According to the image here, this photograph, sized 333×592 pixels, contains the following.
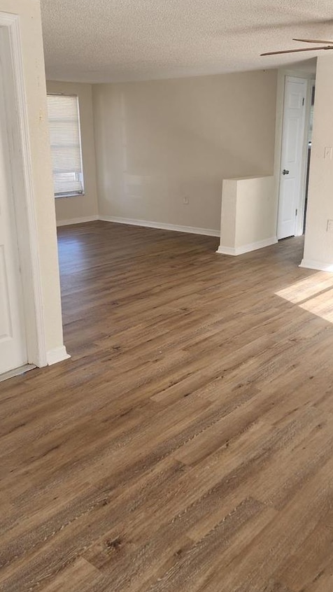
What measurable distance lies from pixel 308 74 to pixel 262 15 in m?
3.72

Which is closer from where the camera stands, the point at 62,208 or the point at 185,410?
the point at 185,410

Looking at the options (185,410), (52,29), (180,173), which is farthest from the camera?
(180,173)

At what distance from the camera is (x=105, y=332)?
397cm

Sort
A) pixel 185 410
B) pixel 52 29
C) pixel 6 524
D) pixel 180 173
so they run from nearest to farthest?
pixel 6 524 → pixel 185 410 → pixel 52 29 → pixel 180 173

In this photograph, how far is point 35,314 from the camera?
3276mm

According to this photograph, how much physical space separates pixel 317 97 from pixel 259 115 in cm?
143

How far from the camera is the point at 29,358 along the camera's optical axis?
342cm

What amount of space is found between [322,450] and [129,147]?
6.59m

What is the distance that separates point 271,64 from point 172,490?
490 cm

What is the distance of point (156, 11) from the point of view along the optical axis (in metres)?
3.09

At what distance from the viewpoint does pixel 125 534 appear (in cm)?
200

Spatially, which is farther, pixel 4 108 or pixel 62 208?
pixel 62 208

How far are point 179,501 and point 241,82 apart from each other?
5.71 metres

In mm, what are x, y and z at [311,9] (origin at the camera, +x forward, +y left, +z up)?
(3018, -899, 1774)

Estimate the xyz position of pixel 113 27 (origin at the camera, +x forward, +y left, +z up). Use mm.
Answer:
(3571, 383, 1943)

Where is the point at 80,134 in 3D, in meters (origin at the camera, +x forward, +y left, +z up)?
(8.30, 1.42, 2.68)

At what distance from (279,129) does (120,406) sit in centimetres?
469

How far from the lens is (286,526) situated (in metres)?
2.02

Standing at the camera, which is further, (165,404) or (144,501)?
(165,404)

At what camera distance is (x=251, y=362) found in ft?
11.1

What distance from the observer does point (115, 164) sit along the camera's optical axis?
8.38 metres

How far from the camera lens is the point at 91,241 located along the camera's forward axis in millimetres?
7171
